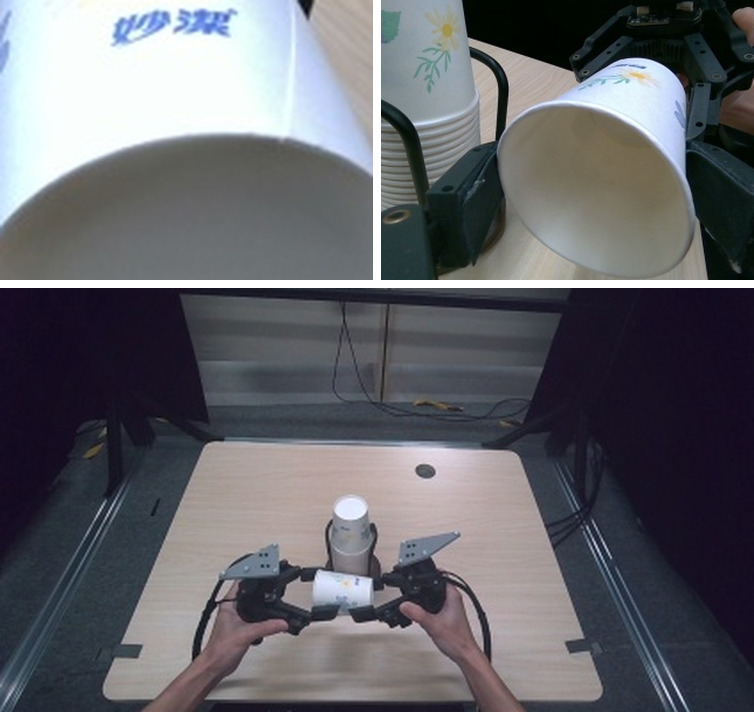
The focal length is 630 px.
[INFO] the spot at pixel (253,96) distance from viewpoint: 68 millimeters
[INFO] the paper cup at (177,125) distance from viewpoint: 63 millimeters
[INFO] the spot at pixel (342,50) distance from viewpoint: 323 millimeters
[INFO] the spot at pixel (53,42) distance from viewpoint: 77 millimeters
